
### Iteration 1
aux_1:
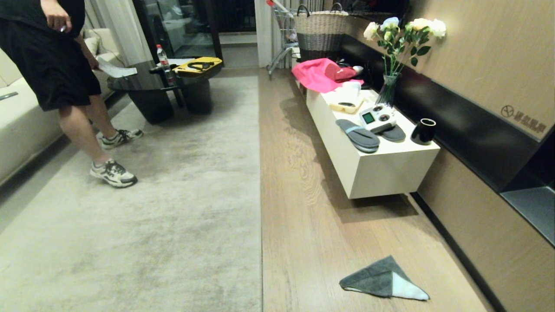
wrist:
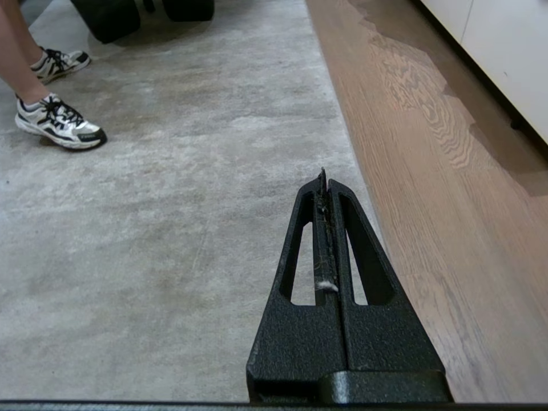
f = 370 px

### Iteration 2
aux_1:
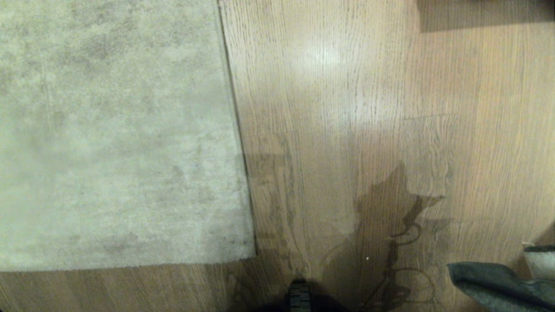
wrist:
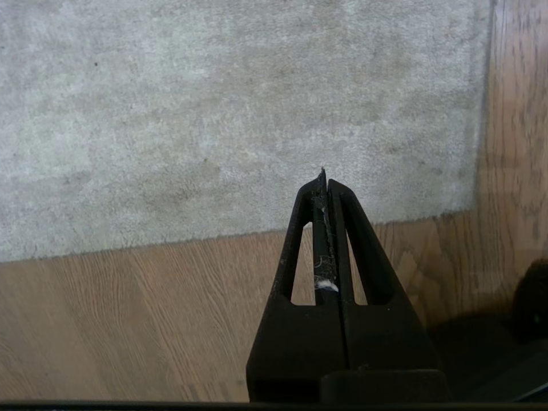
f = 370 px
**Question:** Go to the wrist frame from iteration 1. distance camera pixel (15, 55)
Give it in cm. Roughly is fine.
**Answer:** 108

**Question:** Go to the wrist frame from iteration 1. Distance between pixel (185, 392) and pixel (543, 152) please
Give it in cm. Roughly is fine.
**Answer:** 116

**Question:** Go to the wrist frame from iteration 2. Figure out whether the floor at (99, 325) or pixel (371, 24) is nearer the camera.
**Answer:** pixel (371, 24)

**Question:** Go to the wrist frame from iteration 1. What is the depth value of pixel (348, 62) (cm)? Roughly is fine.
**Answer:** 148

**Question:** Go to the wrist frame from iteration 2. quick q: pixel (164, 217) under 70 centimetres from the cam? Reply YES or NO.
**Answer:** YES.

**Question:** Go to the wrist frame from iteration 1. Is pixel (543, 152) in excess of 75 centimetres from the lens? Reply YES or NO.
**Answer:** YES.

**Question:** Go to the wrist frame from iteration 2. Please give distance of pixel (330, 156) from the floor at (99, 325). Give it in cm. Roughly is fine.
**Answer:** 47

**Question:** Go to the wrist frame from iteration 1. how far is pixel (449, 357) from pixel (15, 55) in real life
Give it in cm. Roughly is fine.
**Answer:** 135

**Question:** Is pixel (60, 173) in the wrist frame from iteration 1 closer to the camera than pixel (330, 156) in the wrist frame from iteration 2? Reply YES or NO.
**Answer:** NO.

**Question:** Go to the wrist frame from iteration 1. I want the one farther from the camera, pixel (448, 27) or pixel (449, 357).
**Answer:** pixel (448, 27)

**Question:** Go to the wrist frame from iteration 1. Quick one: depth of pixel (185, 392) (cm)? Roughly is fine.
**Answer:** 72

